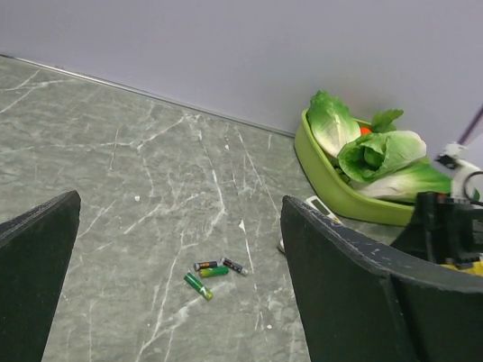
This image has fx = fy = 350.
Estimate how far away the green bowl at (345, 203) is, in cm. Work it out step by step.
True size ≈ 26.2 cm
Edge pixels: (295, 138), (390, 224)
Size in the image = sqrt((390 - 295)^2 + (224 - 138)^2) = 128 px
Depth = focal length * true size / size in the image = 350 * 26.2 / 128 = 71.6 cm
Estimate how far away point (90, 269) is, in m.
0.430
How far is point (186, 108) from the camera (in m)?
0.765
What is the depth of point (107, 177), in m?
0.545
